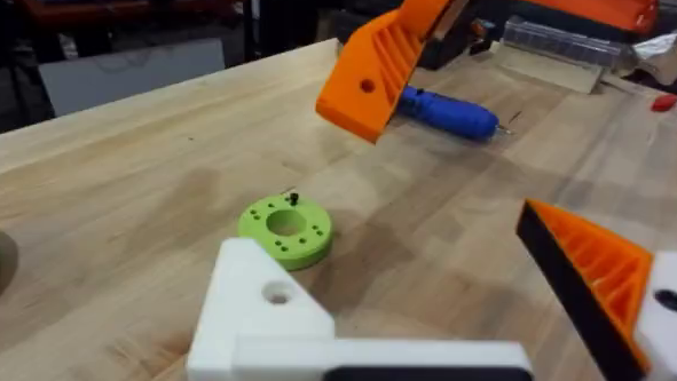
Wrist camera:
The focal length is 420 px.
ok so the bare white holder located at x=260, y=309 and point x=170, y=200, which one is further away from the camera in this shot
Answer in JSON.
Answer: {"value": "point x=170, y=200"}
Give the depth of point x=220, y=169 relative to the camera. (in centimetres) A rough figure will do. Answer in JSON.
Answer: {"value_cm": 49}
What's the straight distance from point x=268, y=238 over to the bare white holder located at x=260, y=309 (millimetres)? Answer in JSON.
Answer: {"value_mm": 250}
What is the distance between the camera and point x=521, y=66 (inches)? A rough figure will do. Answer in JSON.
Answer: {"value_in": 32}
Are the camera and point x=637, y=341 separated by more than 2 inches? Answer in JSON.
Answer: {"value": true}
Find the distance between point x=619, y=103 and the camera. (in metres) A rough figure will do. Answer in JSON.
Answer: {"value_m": 0.74}
